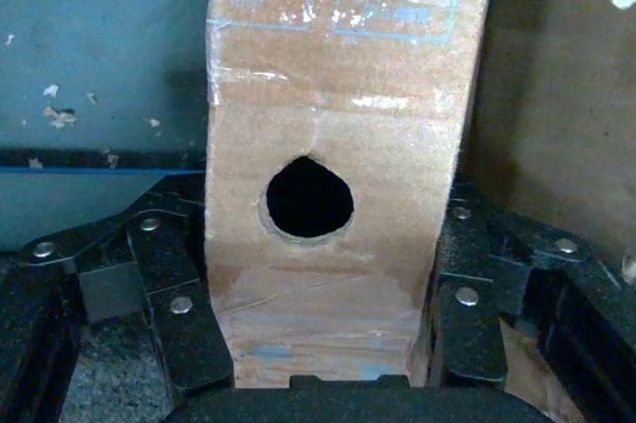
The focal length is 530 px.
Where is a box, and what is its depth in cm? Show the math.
Location: (339, 84)
Edge pixels: (208, 109), (466, 117)
Apparent size = sqrt((466 - 208)^2 + (117 - 109)^2) = 258 px
Actual size: about 5.1 cm
Depth = focal length * actual size / apparent size = 530 * 5.1 / 258 = 10.5 cm
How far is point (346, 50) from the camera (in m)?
0.101
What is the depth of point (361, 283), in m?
0.117
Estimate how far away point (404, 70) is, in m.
0.103
